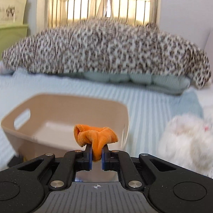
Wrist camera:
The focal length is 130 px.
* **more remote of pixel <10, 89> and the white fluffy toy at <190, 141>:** Pixel <10, 89>.
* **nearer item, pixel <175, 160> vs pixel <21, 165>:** Pixel <21, 165>.
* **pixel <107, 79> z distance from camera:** 0.814 m.
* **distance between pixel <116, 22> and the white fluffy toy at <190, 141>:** 1.513 m.
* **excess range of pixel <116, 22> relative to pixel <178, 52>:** 0.728 m.
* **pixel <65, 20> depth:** 1.773 m.
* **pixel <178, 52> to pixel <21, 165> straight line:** 0.784 m.
